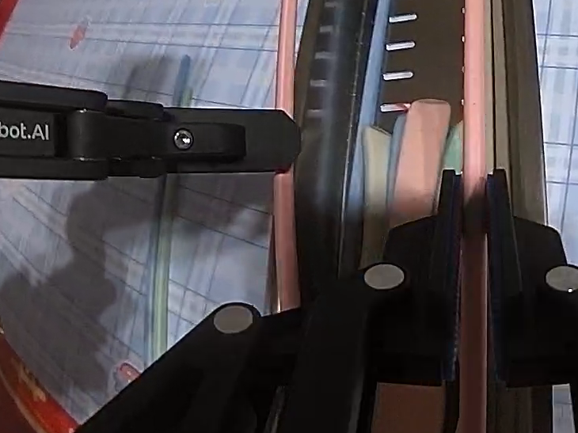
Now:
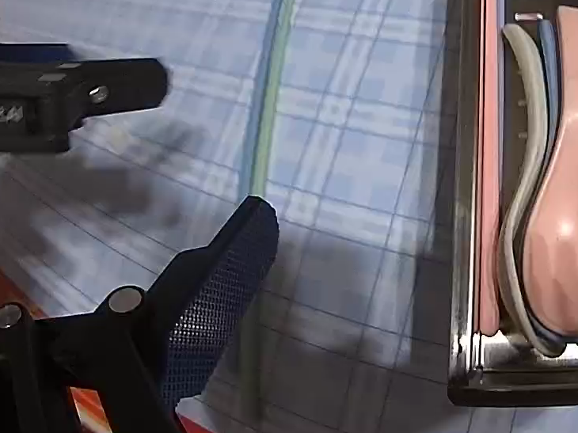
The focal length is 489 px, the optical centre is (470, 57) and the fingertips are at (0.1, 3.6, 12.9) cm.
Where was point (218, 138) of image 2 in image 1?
[134, 236]
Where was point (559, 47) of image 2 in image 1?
[399, 152]
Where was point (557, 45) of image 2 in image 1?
[399, 150]
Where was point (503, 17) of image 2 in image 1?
[372, 110]
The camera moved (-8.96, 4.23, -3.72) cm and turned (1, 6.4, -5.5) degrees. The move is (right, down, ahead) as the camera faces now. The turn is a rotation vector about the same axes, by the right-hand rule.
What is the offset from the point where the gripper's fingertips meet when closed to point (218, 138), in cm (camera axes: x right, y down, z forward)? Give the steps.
Same point in image 1: (134, 236)
Lens distortion: too large to triangulate
Depth ≈ 22.7 cm
Right of the camera ≈ -13.1 cm
Down from the camera ≈ 4.2 cm
From the fingertips = (right, down, depth) - fingertips = (-13.1, 4.2, 22.7) - (0.1, 3.6, 12.9) = (-13.2, 0.6, 9.8) cm
Would closing now pinch that exact spot? no
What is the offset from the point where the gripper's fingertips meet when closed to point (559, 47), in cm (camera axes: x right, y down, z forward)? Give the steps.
Same point in image 1: (399, 152)
Lens distortion: small
Without the rotation = (399, 152) rotated by (-1, -6.4, 5.5) degrees = (332, 153)
Disparity in x = 332 - 559 = -227 px
Pixels from centre = 332 - 470 = -138 px
Depth = (focal length · move right - pixels from centre · move ahead) / disparity = (489 · (-8.96) - (-138) · (-3.72)) / (-227) = (-4381.44 - 513.36) / (-227) = -4894.8 / (-227) = 21.6 cm
Right of the camera = (x - centre x) · depth / focal length = (559 - 470) · 21.6 / 489 = 3.9 cm
Down from the camera = (y - centre y) · depth / focal length = (47 - 57) · 21.6 / 489 = -0.4 cm
From the fingertips = (right, down, depth) - fingertips = (3.9, -0.4, 21.6) - (0.1, 3.6, 12.9) = (3.8, -4.0, 8.7) cm
Would closing now pinch that exact spot? no
